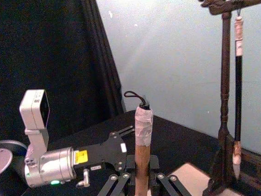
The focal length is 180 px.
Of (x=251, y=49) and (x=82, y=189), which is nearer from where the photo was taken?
(x=251, y=49)

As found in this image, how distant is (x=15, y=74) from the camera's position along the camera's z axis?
75.8 cm

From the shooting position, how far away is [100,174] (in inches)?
18.19

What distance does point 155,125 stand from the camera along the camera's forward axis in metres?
0.683

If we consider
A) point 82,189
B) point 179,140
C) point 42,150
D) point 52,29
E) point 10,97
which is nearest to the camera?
point 42,150

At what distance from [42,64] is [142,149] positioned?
2.634ft

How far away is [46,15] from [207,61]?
70.3 cm

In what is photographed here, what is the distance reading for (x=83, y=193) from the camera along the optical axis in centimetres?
41.1

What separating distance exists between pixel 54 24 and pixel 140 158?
849 millimetres

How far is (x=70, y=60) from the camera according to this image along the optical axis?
86.9cm

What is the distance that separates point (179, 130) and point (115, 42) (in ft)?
1.640

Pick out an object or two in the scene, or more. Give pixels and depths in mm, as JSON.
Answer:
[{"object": "brush", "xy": [143, 130], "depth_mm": 133}]

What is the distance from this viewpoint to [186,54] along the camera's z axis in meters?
0.531

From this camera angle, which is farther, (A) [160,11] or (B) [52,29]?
(B) [52,29]

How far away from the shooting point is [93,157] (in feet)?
1.047

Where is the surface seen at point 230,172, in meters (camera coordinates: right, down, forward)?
(0.182, 0.135, 0.318)

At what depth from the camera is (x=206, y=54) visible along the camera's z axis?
0.476 m

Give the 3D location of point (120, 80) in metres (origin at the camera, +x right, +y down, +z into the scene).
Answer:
(-0.053, -0.089, 0.945)
